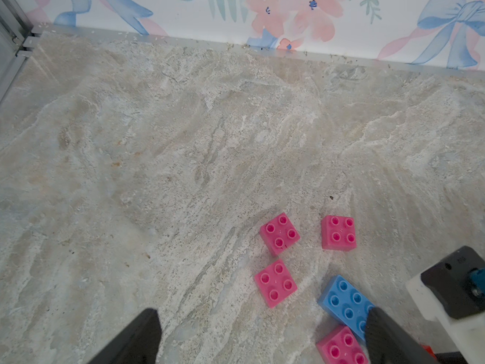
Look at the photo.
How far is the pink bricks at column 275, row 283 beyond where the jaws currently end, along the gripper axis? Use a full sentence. Only counting the approach direction, the pink bricks at column 275, row 283 is forward of the fingertip plane by 0.107 m.
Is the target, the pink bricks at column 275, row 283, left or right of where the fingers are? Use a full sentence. For alignment with the pink bricks at column 275, row 283, the direction of travel is right.
